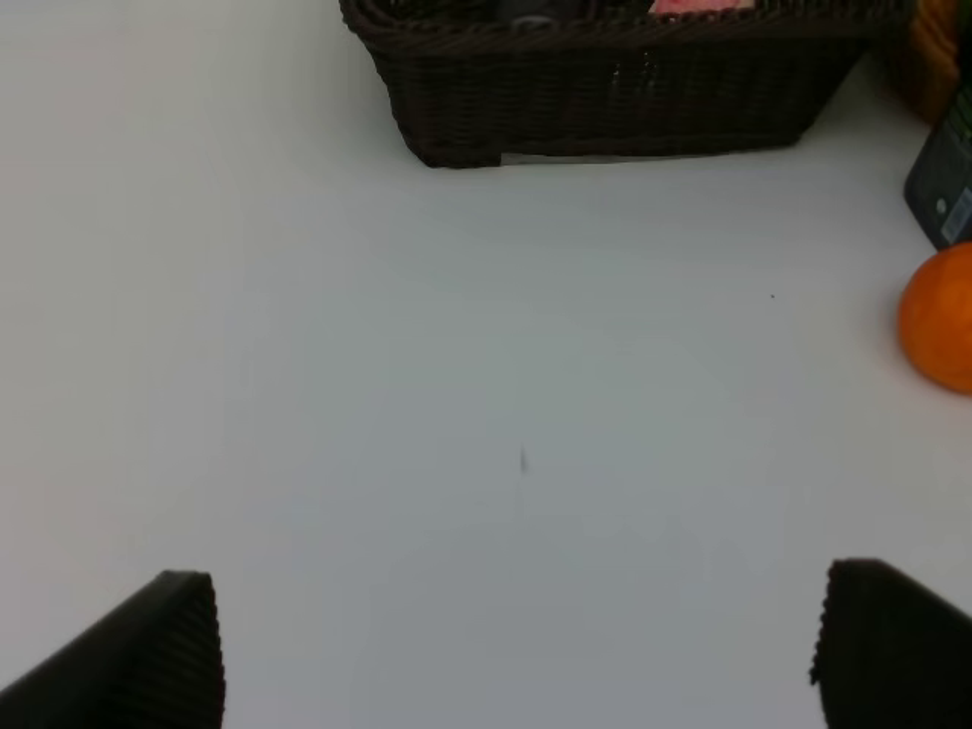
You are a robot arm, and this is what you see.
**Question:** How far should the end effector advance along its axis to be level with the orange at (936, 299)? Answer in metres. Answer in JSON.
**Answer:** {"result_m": 0.32}

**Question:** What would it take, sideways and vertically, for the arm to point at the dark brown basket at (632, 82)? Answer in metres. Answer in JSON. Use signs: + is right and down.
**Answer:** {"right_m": 0.07, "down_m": -0.02}

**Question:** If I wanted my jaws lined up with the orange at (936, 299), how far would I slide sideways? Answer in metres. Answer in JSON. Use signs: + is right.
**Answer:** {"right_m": 0.21}

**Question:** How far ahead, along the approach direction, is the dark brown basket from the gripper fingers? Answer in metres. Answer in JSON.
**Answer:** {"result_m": 0.41}

